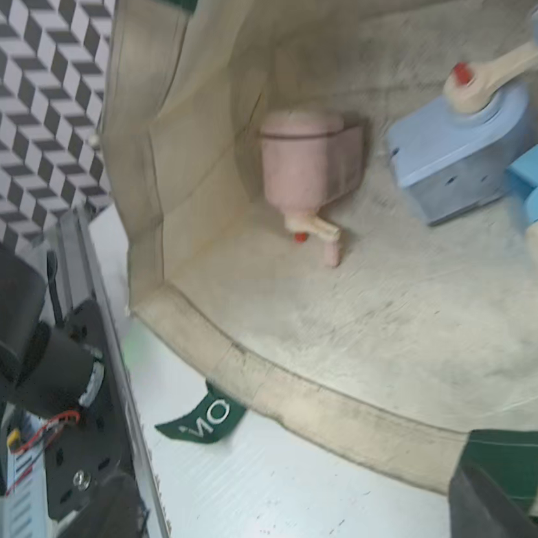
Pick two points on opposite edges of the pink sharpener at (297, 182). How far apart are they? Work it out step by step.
Physical size ≈ 7.3 cm
Opposite edges: (261, 175), (351, 193)
Size in the image = sqrt((351 - 261)^2 + (193 - 175)^2) = 92 px
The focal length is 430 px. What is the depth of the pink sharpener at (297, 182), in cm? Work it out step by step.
Depth = focal length * physical size / size in the image = 430 * 7.3 / 92 = 34.1 cm
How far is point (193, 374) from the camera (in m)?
0.329
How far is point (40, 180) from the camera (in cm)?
57.0
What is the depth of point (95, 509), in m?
0.078
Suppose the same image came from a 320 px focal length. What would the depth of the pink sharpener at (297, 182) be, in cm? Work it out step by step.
Depth = focal length * physical size / size in the image = 320 * 7.3 / 92 = 25.4 cm
